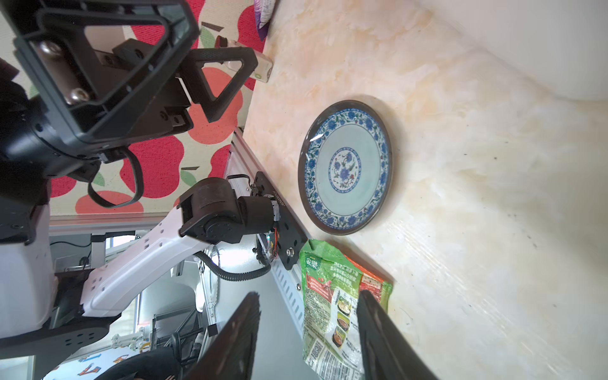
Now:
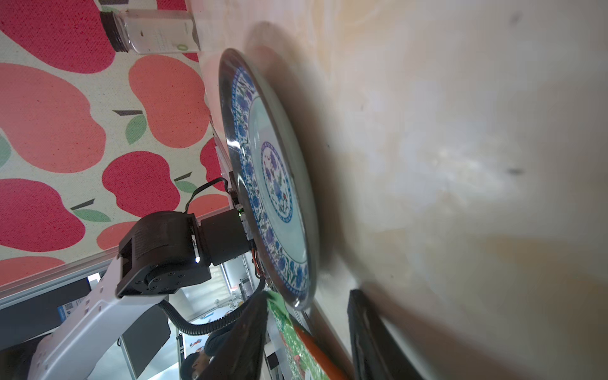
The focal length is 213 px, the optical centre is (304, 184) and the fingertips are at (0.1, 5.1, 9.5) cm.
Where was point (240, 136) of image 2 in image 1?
[315, 142]
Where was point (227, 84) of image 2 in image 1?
[330, 113]
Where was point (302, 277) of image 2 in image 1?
[356, 219]
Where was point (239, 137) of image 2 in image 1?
[313, 143]
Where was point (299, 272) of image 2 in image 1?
[351, 219]
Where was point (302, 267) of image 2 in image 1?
[355, 215]
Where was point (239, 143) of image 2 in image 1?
[311, 146]
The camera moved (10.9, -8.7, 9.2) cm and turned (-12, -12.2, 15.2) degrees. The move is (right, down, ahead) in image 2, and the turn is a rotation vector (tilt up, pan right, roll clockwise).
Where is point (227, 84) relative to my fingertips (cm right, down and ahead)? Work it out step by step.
Same point in image 1: (330, 113)
Lens distortion: small
With the camera's turn undone = (330, 113) rotated by (12, 12.2, -15.2) degrees = (353, 43)
Disparity in x = 353 - 227 = 126 px
Pixels from centre = 353 - 304 = 49 px
Depth = (focal length * move right - pixels from centre * move ahead) / disparity = (213 * 10.9 - 49 * 9.2) / 126 = (2321.7 - 450.8) / 126 = 1870.9 / 126 = 14.8 cm
Right of the camera ~ -5.4 cm
Down from the camera ~ -6.5 cm
Offset = (right, down, depth) - fingertips = (-5.4, -6.5, 14.8) - (0.1, 5.1, 9.5) = (-5.5, -11.6, 5.3) cm
Is that point where the fingertips would close? no
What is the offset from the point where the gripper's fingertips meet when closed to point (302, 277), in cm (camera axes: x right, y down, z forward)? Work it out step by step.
Same point in image 1: (356, 219)
Lens distortion: small
With the camera's turn undone = (356, 219) rotated by (12, 12.2, -15.2) degrees = (409, 153)
Disparity in y = 153 - 277 = -124 px
Pixels from centre = 153 - 184 = -31 px
Depth = (focal length * move down - pixels from centre * move ahead) / disparity = (213 * (-8.7) - (-31) * 9.2) / (-124) = (-1853.1 - (-285.2)) / (-124) = -1567.9 / (-124) = 12.6 cm
Right of the camera ~ -0.1 cm
Down from the camera ~ 5.1 cm
Offset = (right, down, depth) - fingertips = (-0.1, 5.1, 12.6) - (0.1, 5.1, 9.5) = (-0.2, 0.0, 3.1) cm
Is that point where the fingertips would close? no
